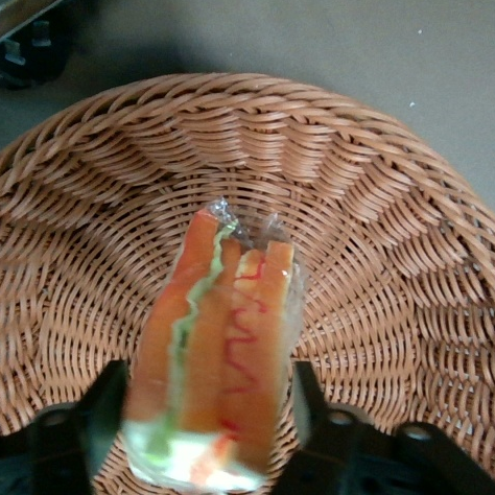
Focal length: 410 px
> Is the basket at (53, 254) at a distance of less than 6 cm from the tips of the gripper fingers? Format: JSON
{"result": false}
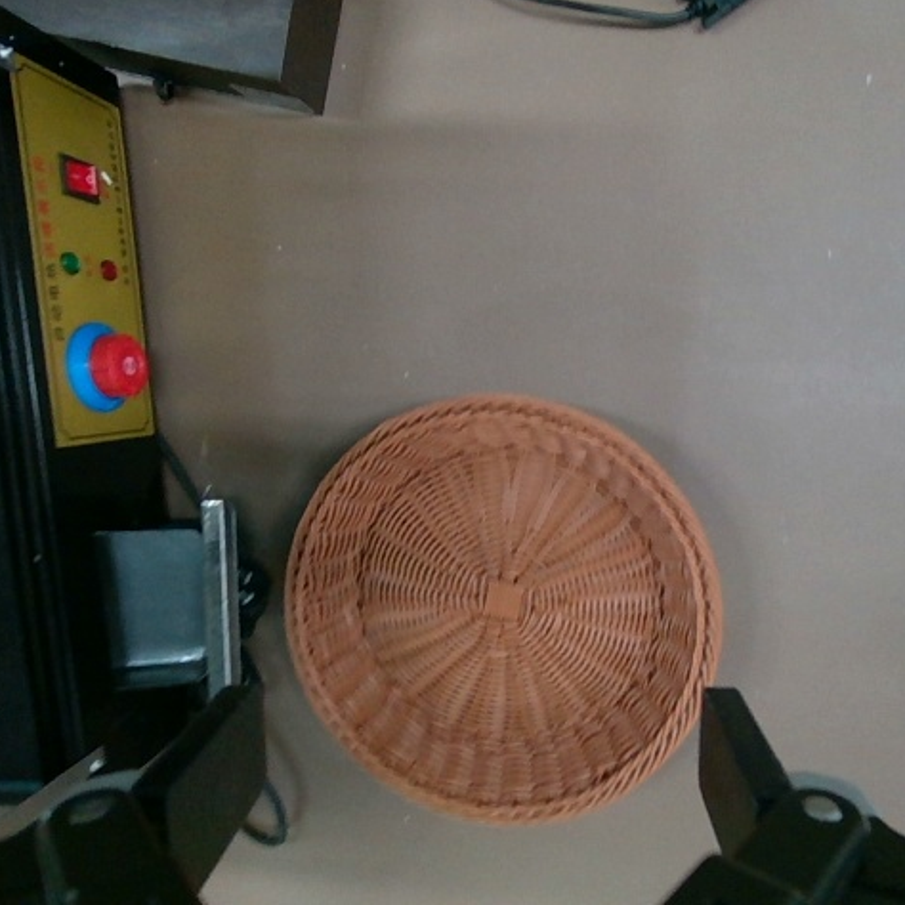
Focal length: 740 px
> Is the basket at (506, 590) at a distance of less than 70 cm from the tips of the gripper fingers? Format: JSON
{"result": true}
